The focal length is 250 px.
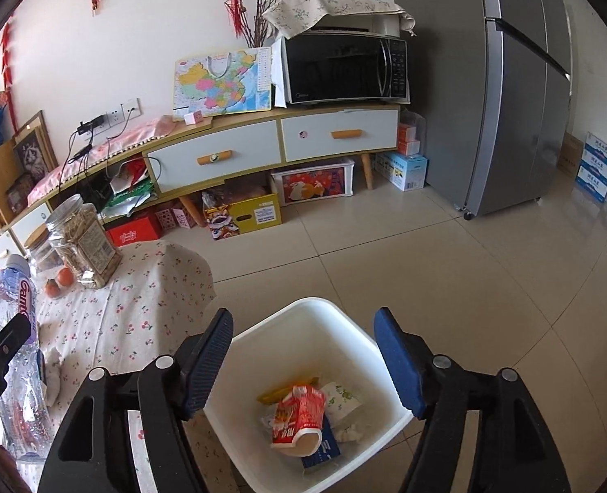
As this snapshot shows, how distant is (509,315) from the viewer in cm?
54.6

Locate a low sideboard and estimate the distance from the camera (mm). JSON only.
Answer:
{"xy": [264, 147], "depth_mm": 843}

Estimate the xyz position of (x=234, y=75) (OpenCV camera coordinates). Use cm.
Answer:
(-27.7, -68.2, 80.8)

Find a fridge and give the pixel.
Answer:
[517, 93]

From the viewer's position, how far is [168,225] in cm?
102.4

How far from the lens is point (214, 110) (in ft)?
2.818

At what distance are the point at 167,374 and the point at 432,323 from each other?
672 mm

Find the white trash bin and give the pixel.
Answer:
(264, 465)

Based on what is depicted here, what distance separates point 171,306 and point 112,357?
0.419 feet

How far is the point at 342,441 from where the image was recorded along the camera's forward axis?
377mm

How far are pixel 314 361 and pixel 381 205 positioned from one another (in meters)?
0.751

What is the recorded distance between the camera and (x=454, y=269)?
715 millimetres

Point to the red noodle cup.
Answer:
[299, 418]

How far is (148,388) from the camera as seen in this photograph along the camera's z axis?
5.5cm

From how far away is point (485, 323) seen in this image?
1.805 feet

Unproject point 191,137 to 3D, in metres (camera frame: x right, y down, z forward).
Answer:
(-0.383, -0.374, 0.742)

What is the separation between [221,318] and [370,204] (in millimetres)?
1002

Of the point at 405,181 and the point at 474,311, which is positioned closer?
the point at 474,311

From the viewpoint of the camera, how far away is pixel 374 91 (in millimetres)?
763

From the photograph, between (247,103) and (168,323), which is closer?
(168,323)

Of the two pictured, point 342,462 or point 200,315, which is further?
point 200,315

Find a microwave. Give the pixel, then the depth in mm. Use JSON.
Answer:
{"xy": [346, 67], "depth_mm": 685}
